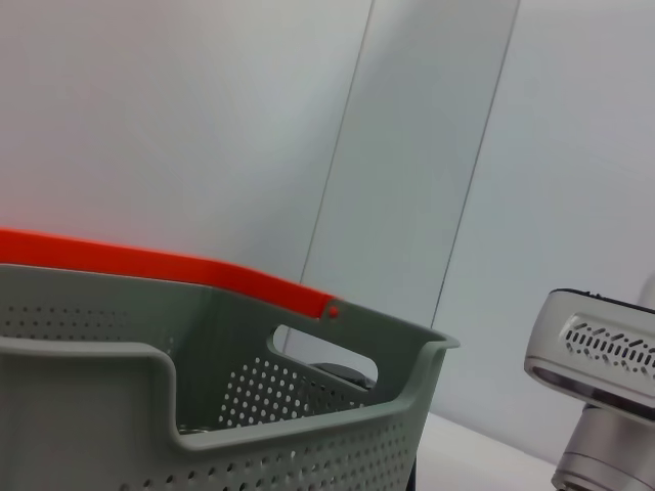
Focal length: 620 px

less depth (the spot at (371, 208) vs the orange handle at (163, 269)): The orange handle at (163, 269).
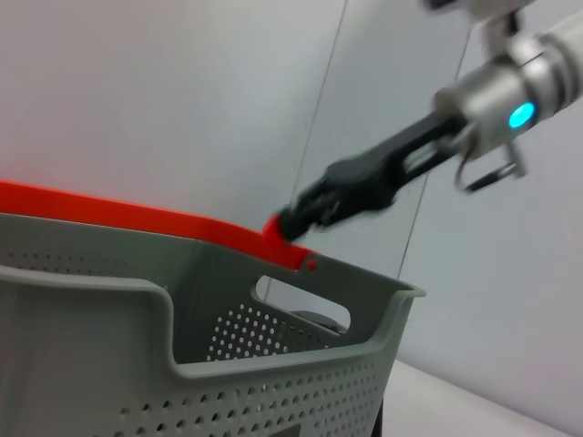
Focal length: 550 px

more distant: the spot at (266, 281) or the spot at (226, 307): The spot at (266, 281).
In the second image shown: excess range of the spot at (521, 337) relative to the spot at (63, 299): 0.702 meters.
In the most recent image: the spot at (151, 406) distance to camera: 0.226 meters.
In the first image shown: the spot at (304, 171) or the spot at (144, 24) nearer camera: The spot at (144, 24).
